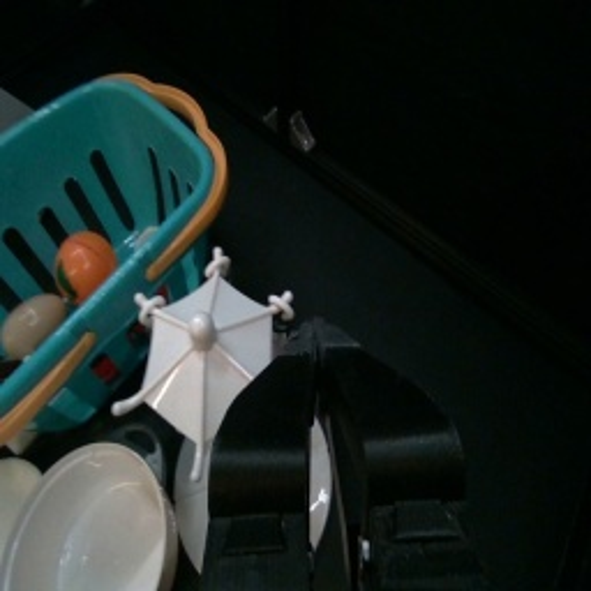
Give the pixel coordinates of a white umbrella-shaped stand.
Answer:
(204, 358)

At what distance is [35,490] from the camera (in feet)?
0.866

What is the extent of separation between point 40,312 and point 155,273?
0.546ft

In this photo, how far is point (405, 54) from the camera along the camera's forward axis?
318mm

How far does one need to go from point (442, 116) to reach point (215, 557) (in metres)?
0.333

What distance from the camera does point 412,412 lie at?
0.265 feet

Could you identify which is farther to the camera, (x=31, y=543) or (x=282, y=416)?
(x=31, y=543)

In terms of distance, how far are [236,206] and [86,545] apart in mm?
296

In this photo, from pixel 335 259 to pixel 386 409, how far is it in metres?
0.327

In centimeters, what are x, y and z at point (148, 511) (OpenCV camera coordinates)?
(-12.6, 13.9, 30.6)

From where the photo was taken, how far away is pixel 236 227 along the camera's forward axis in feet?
1.413

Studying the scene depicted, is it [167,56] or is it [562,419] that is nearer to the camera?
[562,419]

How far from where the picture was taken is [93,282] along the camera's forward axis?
34.4cm

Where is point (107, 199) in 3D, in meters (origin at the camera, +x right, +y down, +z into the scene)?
(-0.203, -0.075, 0.384)

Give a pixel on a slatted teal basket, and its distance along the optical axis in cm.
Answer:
(93, 208), 37.7 cm

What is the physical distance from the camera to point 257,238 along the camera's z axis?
0.422m

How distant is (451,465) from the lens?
0.071m

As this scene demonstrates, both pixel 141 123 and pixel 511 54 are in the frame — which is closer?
pixel 511 54

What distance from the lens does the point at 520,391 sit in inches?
13.10
